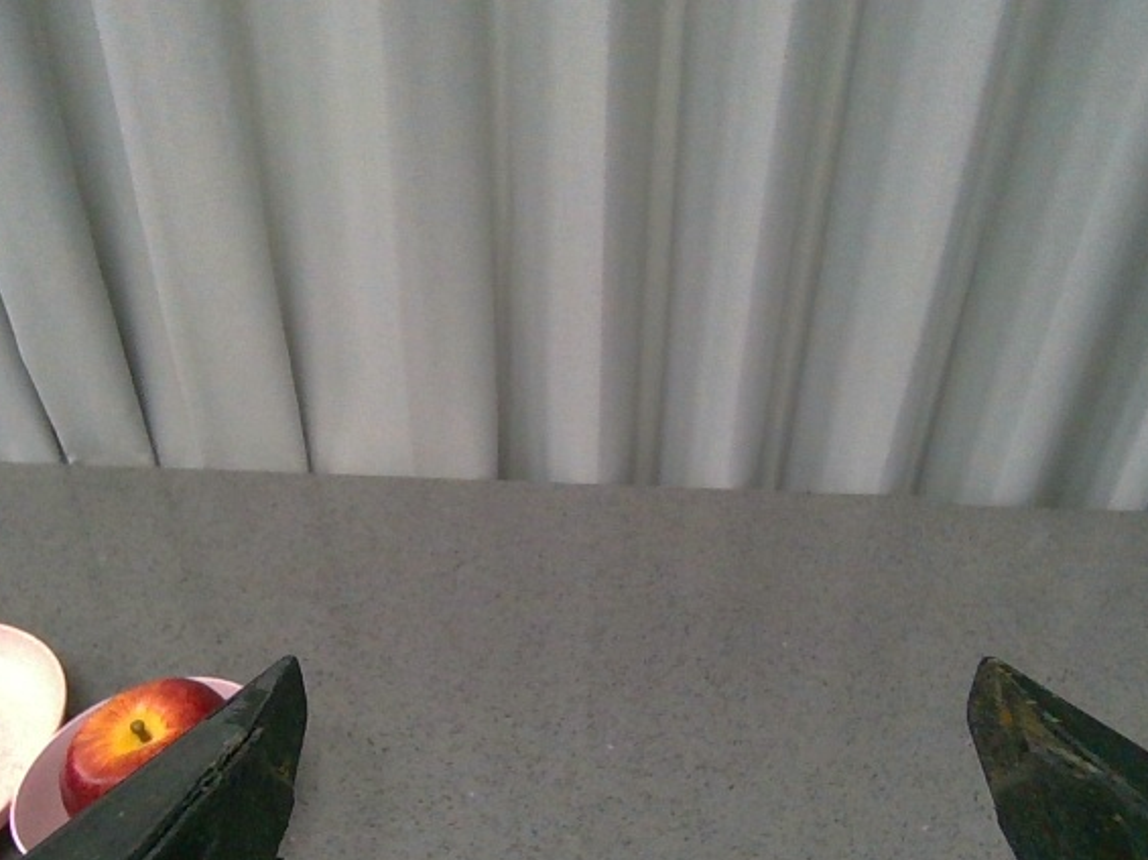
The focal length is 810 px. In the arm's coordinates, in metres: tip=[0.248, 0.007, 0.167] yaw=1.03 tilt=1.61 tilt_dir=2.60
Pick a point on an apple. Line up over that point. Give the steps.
Apple: at (137, 724)
Spot straight below the gripper: below the image
Gap right in the image ≈ -0.209 m
Gap up in the image ≈ 0.206 m
Image right, in the arm's axes = (cos(yaw), sin(yaw)) = (cos(1.03), sin(1.03)) = (0.515, 0.857)
Image up, in the arm's axes = (-sin(yaw), cos(yaw)) = (-0.857, 0.515)
Move = gap right · image right + gap up · image up = -0.209 · (0.515, 0.857) + 0.206 · (-0.857, 0.515) = (-0.284, -0.073) m
Target = tip + move = (0.248, 0.007) + (-0.284, -0.073) = (-0.036, -0.066) m
Distance to move = √((-0.284)² + (-0.073)²) = 0.293 m
Lined up already (within 0.02 m)? 0.293 ≥ 0.02, so no
